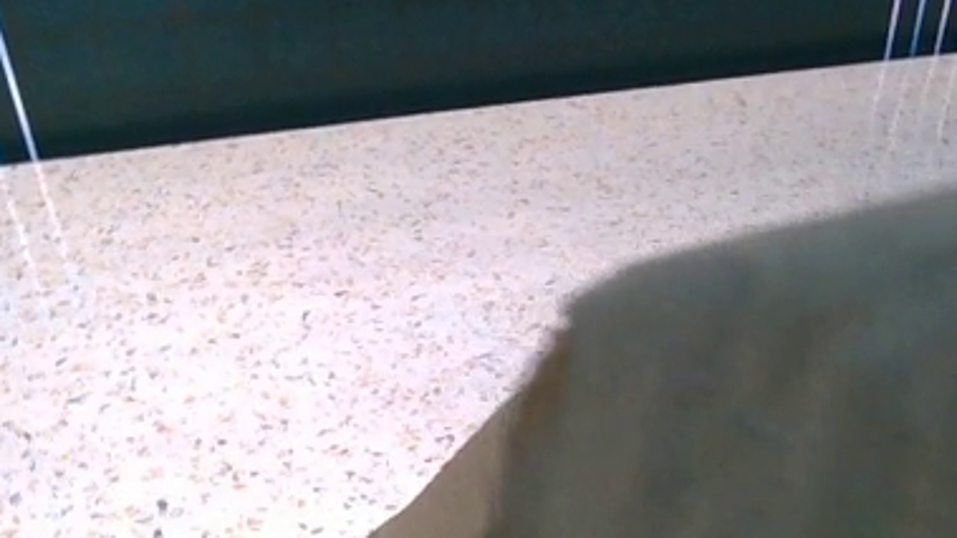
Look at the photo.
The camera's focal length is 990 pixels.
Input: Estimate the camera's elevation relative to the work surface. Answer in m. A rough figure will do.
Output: The camera is at 0.20 m.
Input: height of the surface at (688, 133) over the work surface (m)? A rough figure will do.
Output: It's 0.00 m up.
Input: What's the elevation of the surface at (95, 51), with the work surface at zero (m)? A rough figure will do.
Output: Its height is 0.04 m.
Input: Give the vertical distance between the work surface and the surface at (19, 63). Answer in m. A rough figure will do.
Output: Its height is 0.04 m.
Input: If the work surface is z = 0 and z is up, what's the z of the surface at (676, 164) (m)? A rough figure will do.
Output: Its height is 0.00 m.
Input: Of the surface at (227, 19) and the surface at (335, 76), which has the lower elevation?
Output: It's the surface at (335, 76).
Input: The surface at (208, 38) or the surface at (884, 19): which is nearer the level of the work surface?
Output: It's the surface at (884, 19).
